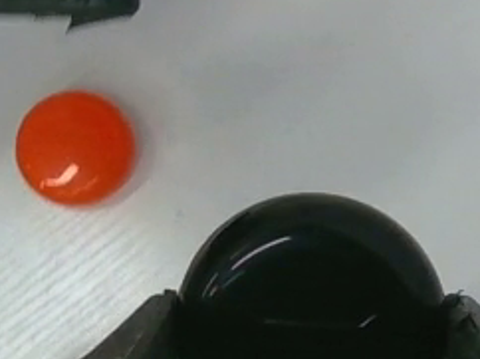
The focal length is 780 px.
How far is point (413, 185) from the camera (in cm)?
33.5
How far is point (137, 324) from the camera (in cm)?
12.5
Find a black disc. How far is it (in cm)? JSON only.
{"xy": [310, 300], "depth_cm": 13.1}
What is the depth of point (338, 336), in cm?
13.3
